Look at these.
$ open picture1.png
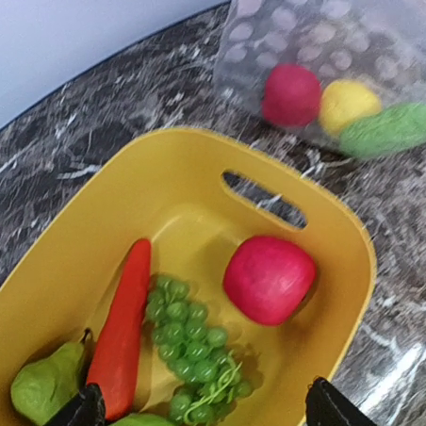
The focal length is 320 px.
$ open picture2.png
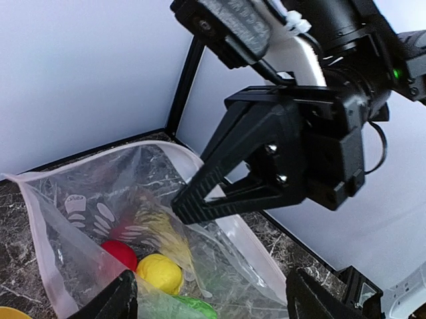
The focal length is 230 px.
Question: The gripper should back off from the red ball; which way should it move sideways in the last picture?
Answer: right

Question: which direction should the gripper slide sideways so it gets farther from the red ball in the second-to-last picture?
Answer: left

